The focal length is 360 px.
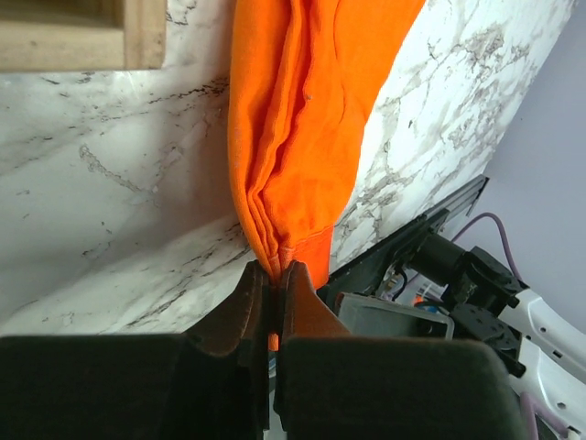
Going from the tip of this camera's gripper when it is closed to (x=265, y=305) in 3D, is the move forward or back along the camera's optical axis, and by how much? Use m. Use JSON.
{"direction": "back", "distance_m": 0.048}

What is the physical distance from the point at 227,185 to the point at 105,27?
0.112m

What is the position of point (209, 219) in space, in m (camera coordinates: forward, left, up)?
(0.163, 0.039, 0.002)

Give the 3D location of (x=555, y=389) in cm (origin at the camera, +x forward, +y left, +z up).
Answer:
(29.7, -21.7, -13.7)

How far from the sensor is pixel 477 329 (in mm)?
319

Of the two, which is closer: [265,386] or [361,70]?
[265,386]

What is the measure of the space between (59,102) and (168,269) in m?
0.085

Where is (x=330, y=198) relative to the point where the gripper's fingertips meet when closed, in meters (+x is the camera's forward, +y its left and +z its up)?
(0.022, -0.023, 0.031)

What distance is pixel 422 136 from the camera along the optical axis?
320mm

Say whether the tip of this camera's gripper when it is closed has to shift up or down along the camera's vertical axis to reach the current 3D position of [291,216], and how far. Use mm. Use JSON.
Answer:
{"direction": "up", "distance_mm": 22}

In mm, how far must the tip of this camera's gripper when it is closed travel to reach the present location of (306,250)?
16

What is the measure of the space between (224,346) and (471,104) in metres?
0.406

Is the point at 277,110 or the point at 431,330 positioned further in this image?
the point at 431,330

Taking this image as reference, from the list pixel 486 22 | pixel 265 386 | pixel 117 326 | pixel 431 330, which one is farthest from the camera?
pixel 486 22

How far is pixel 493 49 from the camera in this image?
34.3 cm

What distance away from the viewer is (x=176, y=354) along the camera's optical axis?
38mm

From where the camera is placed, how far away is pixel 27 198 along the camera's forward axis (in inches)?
3.95

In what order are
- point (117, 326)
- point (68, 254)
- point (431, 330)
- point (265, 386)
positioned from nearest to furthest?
point (265, 386) → point (68, 254) → point (117, 326) → point (431, 330)

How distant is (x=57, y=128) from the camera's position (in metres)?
0.097

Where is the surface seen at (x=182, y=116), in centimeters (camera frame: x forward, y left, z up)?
(12.4, 3.9, 3.7)

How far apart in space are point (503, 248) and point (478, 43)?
55.0 centimetres

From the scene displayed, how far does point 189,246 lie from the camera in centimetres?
16.3

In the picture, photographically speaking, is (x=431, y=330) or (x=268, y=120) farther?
(x=431, y=330)

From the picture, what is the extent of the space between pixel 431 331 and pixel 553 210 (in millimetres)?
597

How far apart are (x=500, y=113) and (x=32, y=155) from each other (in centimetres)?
58.1

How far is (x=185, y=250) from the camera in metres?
0.163

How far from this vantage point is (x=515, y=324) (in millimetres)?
413
